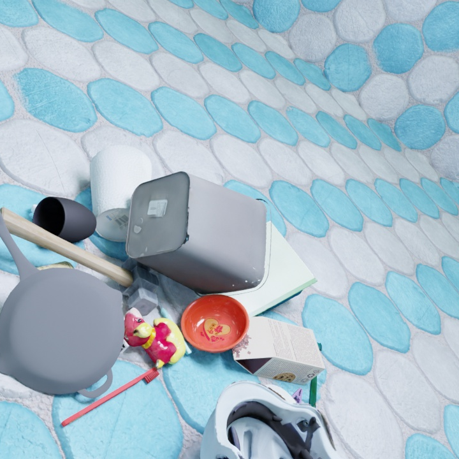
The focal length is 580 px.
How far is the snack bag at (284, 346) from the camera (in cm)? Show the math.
Opposite edges: (233, 347), (323, 370)
Actual size parallel to the image plane: about 18.7 cm
Apparent size = sqrt((323 - 233)^2 + (370 - 347)^2) = 93 px
Depth = focal length * actual size / apparent size = 580 * 18.7 / 93 = 116.6 cm
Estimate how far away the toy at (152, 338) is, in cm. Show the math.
Opposite edges: (126, 312), (180, 359)
Actual size parallel to the image plane: about 12.5 cm
Apparent size = sqrt((180 - 126)^2 + (359 - 312)^2) = 72 px
Depth = focal length * actual size / apparent size = 580 * 12.5 / 72 = 100.7 cm
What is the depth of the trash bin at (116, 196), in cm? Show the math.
Opposite edges: (120, 145), (120, 242)
Actual size parallel to the image plane: about 19.9 cm
Apparent size = 242 - 145 = 97 px
Depth = focal length * actual size / apparent size = 580 * 19.9 / 97 = 119.0 cm
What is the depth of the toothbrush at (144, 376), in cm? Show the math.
Opposite edges: (63, 426), (158, 370)
Actual size parallel to the image plane: about 17.5 cm
Apparent size = sqrt((158 - 63)^2 + (426 - 370)^2) = 110 px
Depth = focal length * actual size / apparent size = 580 * 17.5 / 110 = 92.3 cm
